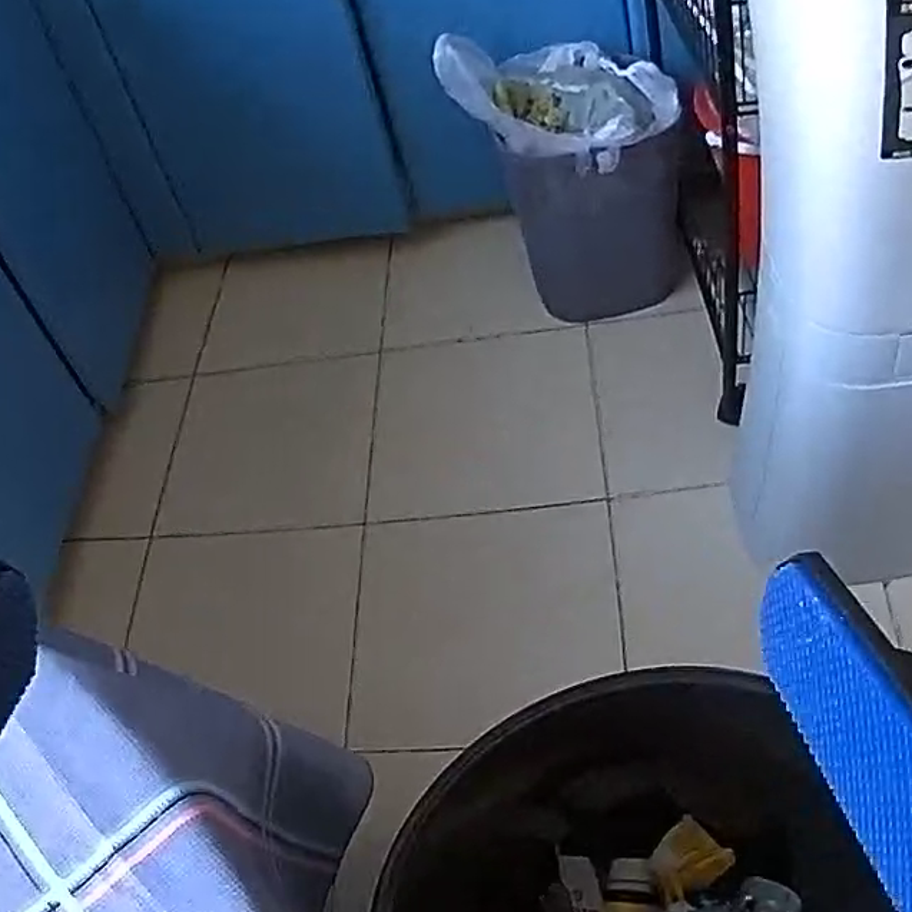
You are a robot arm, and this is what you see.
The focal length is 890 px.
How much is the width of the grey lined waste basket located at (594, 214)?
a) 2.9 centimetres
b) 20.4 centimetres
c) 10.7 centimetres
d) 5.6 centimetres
b
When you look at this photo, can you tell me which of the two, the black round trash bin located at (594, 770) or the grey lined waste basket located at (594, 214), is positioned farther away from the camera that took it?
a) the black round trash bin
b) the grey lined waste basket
b
